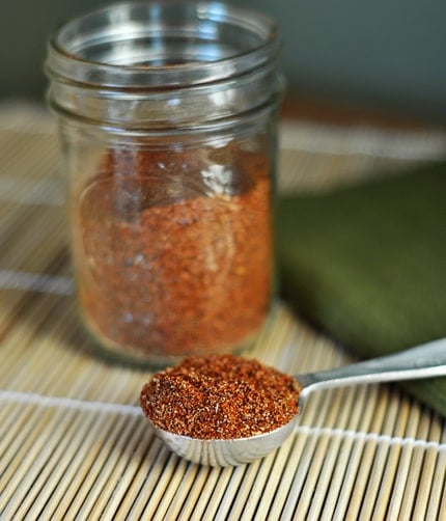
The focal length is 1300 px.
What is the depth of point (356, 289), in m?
0.43
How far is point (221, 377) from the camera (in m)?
0.37
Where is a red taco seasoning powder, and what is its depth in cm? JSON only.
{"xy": [175, 251], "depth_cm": 39.4}
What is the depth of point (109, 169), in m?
0.39
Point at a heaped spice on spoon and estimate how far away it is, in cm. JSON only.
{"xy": [221, 398], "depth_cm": 36.3}
